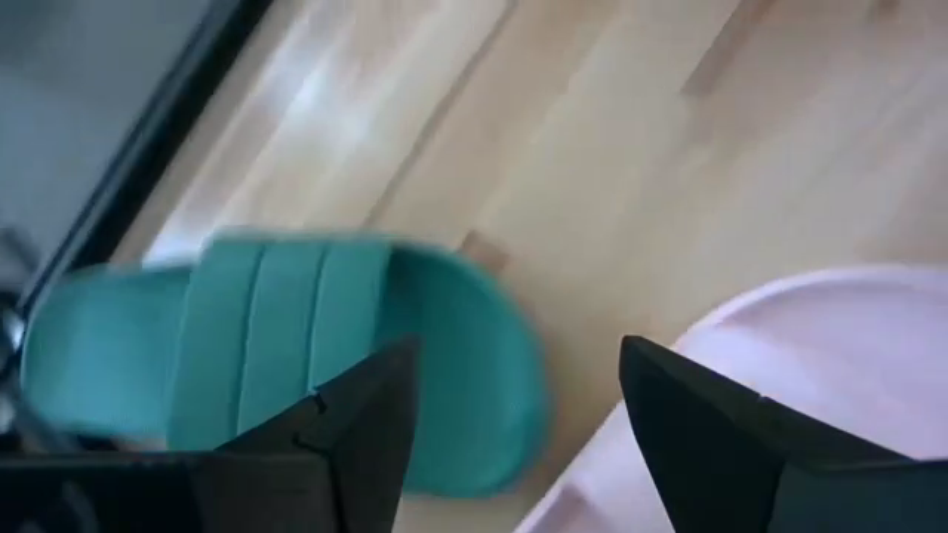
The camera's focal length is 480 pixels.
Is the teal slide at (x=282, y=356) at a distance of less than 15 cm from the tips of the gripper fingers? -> yes
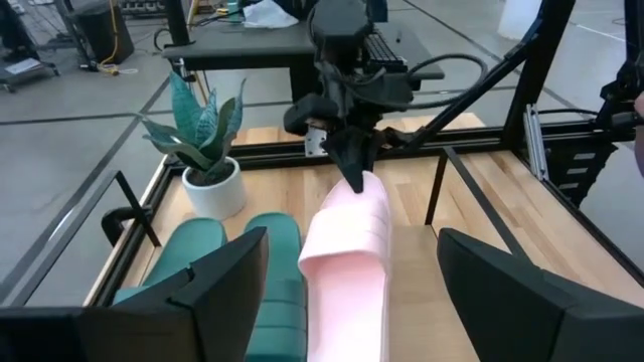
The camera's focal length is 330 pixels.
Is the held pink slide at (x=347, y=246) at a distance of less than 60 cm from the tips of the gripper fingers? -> yes
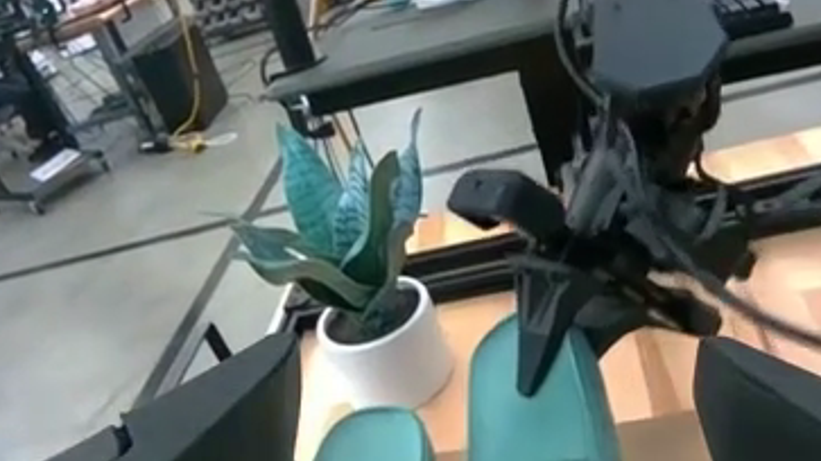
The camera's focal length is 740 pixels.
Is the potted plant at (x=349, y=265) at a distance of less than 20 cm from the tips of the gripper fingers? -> no
